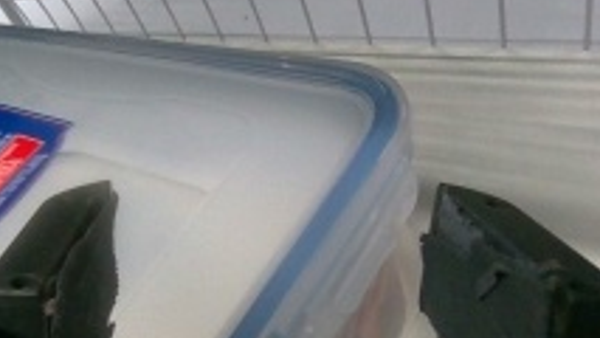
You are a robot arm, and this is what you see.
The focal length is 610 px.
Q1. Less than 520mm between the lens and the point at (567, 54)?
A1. Yes

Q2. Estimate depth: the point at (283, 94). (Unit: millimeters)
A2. 155mm

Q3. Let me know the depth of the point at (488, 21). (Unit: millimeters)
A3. 249mm

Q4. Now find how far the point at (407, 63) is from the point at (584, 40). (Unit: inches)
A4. 2.3in

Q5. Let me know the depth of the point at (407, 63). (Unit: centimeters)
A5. 24.3cm

